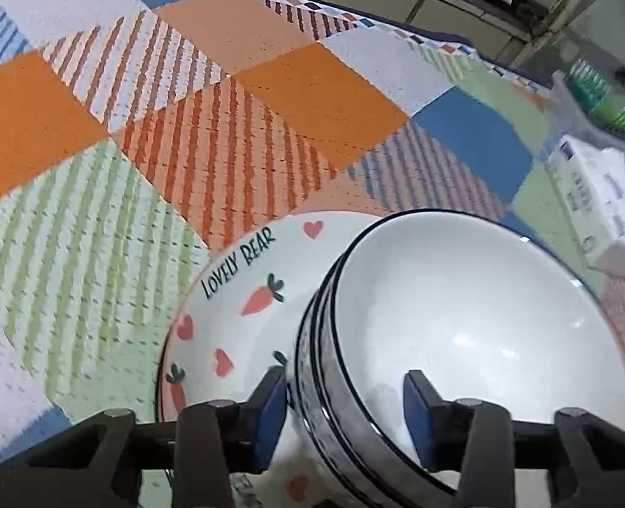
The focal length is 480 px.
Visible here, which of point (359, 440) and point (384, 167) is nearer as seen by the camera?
point (359, 440)

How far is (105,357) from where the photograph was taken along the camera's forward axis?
0.22m

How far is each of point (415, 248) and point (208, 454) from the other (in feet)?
0.36

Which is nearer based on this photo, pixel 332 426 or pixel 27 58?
pixel 332 426

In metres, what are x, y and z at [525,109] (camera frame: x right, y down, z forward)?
(0.266, -0.185, 0.539)

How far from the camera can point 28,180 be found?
0.25 m

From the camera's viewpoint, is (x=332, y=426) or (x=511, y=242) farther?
(x=511, y=242)

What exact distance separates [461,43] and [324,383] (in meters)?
0.56

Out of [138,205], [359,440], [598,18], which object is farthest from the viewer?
[598,18]

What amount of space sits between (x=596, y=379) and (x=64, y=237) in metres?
0.27

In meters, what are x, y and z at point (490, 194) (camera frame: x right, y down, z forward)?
(0.158, -0.054, 0.401)

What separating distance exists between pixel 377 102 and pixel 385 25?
0.570 feet

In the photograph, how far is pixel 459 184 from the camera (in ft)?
1.29

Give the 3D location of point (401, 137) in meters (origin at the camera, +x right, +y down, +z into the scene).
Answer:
(0.076, -0.100, 0.398)

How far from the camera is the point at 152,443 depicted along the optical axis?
0.09 metres

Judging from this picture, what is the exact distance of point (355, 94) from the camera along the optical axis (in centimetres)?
41.0

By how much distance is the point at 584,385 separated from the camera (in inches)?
6.11

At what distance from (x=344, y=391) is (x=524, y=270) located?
3.75 inches

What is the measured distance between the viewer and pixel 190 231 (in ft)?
0.90

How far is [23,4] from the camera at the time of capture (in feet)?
1.10

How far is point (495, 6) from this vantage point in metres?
1.22

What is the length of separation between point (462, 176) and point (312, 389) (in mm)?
316

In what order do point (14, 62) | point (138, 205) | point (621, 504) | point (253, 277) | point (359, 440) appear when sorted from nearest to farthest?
point (621, 504) → point (359, 440) → point (253, 277) → point (138, 205) → point (14, 62)
